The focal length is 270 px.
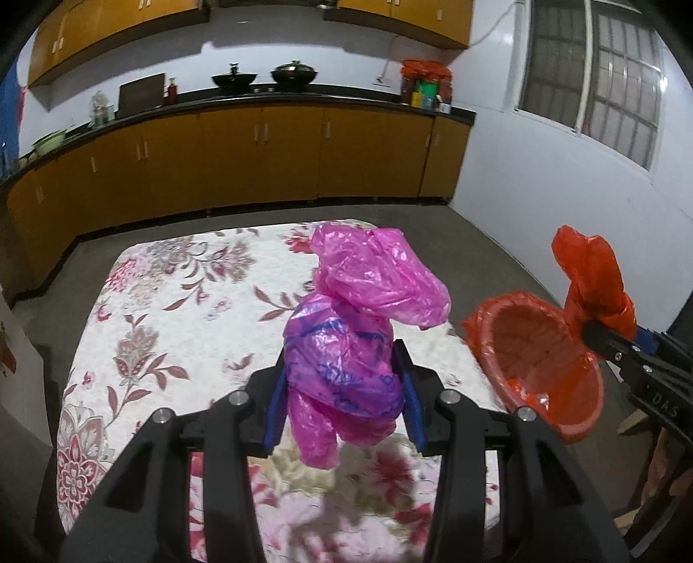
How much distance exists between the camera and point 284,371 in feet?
0.30

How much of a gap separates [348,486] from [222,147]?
5.470 feet

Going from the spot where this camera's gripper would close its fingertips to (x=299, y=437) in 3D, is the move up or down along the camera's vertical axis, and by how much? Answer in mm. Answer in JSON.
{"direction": "down", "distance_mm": 24}

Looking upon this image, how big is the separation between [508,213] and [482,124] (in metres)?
0.74

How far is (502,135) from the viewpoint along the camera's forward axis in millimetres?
1438

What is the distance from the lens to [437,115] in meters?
1.57

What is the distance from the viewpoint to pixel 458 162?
1.87 metres

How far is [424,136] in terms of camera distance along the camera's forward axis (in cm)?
165.4

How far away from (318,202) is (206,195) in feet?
2.60

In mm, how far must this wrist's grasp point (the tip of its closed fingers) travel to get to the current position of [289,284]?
278

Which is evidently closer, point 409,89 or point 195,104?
point 195,104

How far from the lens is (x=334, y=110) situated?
1.38 metres

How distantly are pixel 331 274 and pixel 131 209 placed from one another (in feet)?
6.27

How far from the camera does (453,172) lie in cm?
192.1

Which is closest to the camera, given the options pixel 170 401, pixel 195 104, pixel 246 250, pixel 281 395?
pixel 281 395

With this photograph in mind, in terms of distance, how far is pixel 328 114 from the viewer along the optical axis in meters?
1.40

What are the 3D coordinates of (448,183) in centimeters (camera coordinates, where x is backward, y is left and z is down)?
(-198.9, -85.7, -82.7)

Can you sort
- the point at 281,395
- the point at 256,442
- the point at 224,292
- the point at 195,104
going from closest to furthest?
1. the point at 256,442
2. the point at 281,395
3. the point at 224,292
4. the point at 195,104

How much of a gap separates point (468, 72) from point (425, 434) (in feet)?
8.12

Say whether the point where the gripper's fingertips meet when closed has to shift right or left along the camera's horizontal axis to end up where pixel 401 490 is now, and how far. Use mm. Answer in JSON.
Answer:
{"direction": "right", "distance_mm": 53}

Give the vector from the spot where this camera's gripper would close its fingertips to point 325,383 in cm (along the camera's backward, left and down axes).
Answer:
(4.8, 0.6, -0.2)

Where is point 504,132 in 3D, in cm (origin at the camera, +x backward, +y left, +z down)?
(-141.0, -113.2, -106.7)

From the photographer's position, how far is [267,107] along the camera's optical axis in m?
1.25

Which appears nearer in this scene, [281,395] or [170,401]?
[281,395]

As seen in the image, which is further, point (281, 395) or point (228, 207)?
point (228, 207)

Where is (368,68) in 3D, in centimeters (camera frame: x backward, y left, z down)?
(-166.3, -19.3, -177.2)

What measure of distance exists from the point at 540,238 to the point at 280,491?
5.945 feet
